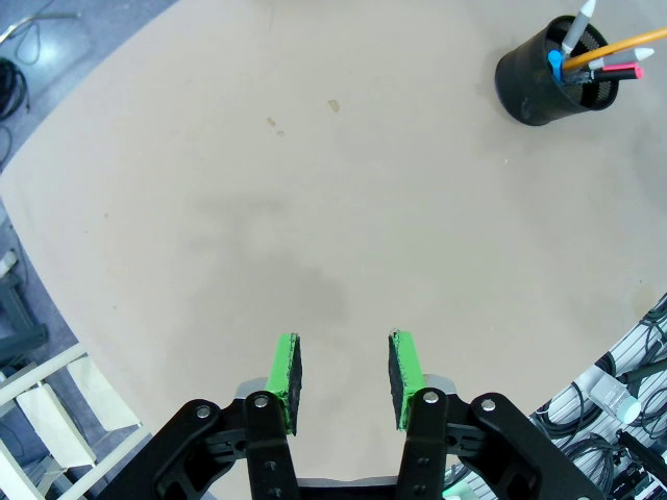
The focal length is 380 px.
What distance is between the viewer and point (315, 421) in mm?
372

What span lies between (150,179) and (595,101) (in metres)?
0.408

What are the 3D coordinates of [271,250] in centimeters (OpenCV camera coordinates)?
(-5.6, -0.5, 34.1)

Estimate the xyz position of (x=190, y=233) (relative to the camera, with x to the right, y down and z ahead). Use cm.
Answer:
(-13.4, -2.0, 33.6)

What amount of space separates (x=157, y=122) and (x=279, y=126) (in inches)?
4.70

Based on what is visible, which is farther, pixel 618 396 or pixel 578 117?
pixel 618 396

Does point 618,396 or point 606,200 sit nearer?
point 606,200

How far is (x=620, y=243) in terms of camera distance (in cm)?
34.8

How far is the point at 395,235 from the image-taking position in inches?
13.43

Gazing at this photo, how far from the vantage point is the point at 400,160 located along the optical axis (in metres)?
0.330

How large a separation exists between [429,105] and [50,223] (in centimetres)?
40.9

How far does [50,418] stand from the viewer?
0.856 metres

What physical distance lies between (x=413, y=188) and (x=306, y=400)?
9.23 inches

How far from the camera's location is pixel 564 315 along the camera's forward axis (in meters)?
0.360

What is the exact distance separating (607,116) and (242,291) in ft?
1.429

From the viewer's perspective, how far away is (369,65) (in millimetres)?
314

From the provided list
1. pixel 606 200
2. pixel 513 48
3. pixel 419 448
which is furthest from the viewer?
pixel 606 200

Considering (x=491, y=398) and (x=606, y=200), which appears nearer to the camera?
(x=491, y=398)

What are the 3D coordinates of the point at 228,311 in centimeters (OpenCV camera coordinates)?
(-10.0, 5.4, 35.0)

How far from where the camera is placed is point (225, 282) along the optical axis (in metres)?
0.345

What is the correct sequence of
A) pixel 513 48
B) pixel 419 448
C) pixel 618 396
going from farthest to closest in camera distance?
pixel 618 396 → pixel 513 48 → pixel 419 448

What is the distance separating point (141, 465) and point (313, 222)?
27.2cm

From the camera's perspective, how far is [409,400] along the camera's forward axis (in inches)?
4.41
